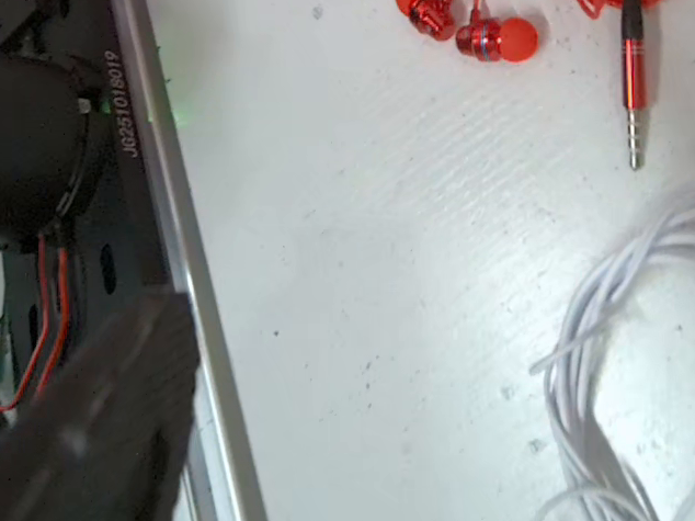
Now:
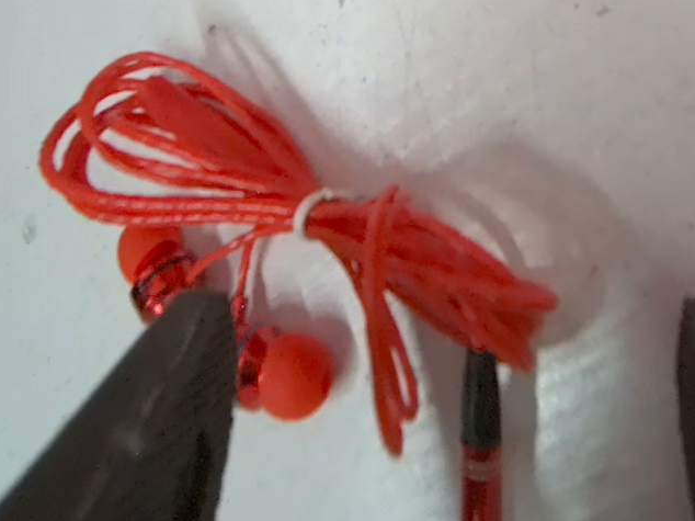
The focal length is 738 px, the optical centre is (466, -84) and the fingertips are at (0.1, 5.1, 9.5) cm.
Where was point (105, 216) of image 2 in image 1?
out of view
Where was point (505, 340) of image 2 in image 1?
out of view
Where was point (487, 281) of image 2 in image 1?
out of view
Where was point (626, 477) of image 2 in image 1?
out of view
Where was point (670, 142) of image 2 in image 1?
out of view
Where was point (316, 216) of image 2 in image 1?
out of view
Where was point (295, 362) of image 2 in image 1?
[518, 29]
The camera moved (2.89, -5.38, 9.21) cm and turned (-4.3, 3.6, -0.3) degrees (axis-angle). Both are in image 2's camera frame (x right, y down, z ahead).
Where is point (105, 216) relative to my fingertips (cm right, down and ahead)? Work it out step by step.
Same point in image 1: out of view, so can't triangulate
Depth by eye ≈ 13.6 cm
Right of the camera ≈ -6.6 cm
Down from the camera ≈ 5.2 cm
Offset = (right, down, depth) − fingertips = (-6.6, 5.2, 13.6) − (0.1, 5.1, 9.5) = (-6.7, 0.1, 4.1) cm
If I closed now, would that point be between the fingertips? no
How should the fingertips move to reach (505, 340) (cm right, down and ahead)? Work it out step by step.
Same point in image 1: out of view, so can't triangulate
Depth by eye ≈ 10.7 cm
Right of the camera ≈ 0.6 cm
Down from the camera ≈ 5.7 cm
Offset = (right, down, depth) − fingertips = (0.6, 5.7, 10.7) − (0.1, 5.1, 9.5) = (0.5, 0.6, 1.2) cm
If I closed now, would that point be between the fingertips? maybe
